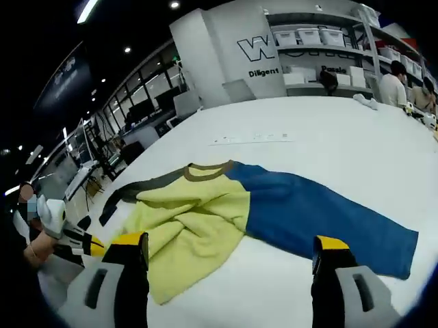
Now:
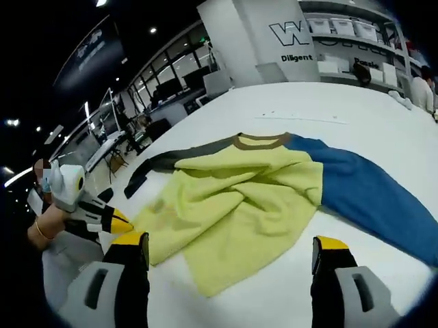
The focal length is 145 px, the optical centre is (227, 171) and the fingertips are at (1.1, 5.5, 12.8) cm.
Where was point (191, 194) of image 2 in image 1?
[147, 223]
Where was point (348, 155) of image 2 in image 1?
[287, 178]
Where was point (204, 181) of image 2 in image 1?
[157, 211]
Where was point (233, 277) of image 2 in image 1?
[177, 289]
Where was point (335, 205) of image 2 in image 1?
[260, 230]
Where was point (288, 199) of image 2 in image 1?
[218, 227]
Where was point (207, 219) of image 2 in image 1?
[156, 244]
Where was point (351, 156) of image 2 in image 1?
[290, 178]
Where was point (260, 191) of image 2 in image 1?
[194, 221]
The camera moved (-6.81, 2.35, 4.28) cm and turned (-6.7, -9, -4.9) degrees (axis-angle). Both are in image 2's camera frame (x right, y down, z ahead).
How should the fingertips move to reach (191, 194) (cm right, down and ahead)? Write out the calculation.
Same point in image 1: (147, 223)
Lens distortion: too large to triangulate
Depth: about 22.1 cm
Right of the camera = (x - centre x) * depth / focal length = (191 - 227) * 22.1 / 145 = -5.5 cm
Down from the camera = (y - centre y) * depth / focal length = (194 - 171) * 22.1 / 145 = 3.5 cm
Offset = (right, down, depth) - fingertips = (-5.5, 3.5, 22.1) - (1.1, 5.5, 12.8) = (-6.6, -2.0, 9.3) cm
Would closing now pinch that exact spot? no
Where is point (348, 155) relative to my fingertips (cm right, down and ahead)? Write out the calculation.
Same point in image 1: (287, 178)
Lens distortion: too large to triangulate
Depth: about 18.9 cm
Right of the camera: about 21.6 cm
Down from the camera: about -2.9 cm
Offset = (right, down, depth) - fingertips = (21.6, -2.9, 18.9) - (1.1, 5.5, 12.8) = (20.5, -8.4, 6.1) cm
Would closing now pinch that exact spot? no
